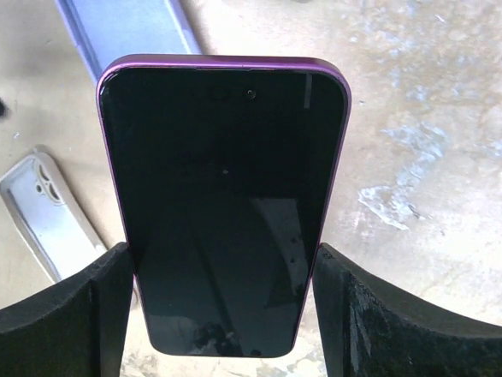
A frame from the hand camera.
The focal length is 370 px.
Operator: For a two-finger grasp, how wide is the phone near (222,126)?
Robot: 6.9 cm or so.
